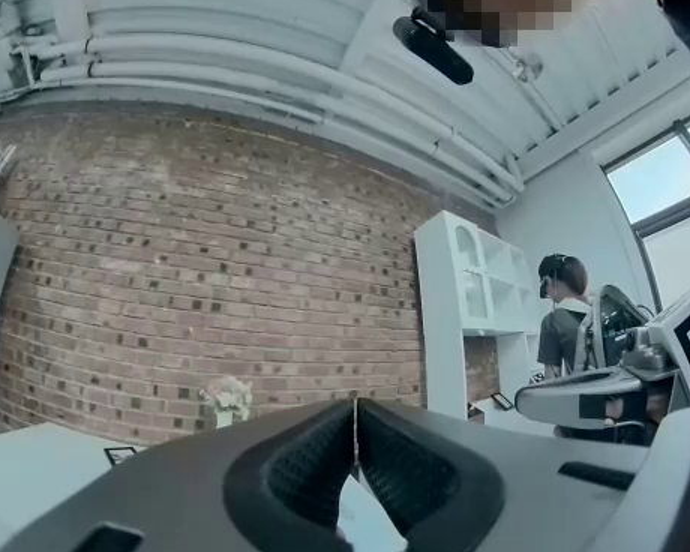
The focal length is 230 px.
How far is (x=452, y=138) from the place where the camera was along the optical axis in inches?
58.62

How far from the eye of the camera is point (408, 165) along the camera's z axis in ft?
6.007

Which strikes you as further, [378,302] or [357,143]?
[357,143]

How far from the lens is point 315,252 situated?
1.208m

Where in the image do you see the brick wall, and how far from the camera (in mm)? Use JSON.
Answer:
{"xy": [204, 270], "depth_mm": 936}

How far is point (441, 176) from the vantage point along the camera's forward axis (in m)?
1.916

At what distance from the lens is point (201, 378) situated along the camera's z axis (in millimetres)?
785

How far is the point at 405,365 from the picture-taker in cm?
121.4

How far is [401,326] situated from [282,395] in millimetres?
754

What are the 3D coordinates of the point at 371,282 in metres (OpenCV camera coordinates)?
(0.151, 0.038, 1.297)

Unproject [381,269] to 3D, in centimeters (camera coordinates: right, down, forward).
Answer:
(22.3, -4.2, 136.7)

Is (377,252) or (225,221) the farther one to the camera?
(377,252)

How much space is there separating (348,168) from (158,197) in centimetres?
119.0

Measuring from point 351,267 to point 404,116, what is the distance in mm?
1144

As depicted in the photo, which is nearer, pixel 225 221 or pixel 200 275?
pixel 200 275

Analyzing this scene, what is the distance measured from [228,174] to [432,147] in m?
1.454

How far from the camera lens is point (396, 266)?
142.9cm

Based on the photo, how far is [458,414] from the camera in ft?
3.012
